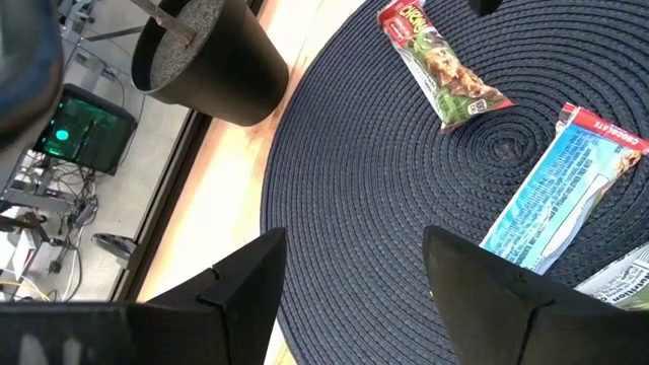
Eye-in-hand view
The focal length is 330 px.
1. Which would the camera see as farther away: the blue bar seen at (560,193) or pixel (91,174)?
pixel (91,174)
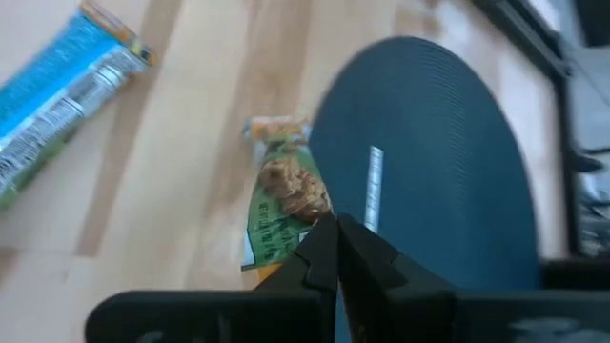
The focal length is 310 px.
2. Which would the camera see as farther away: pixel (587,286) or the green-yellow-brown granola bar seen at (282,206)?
pixel (587,286)
